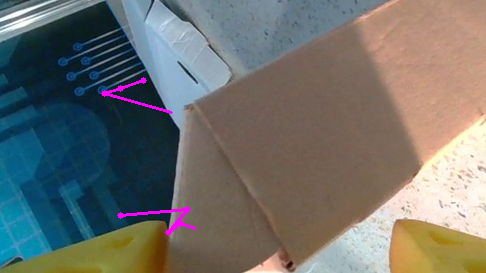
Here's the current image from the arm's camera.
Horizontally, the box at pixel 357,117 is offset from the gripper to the right.
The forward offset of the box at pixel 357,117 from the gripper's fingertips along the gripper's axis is two centimetres.
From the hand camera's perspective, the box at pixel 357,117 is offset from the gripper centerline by two centimetres up.
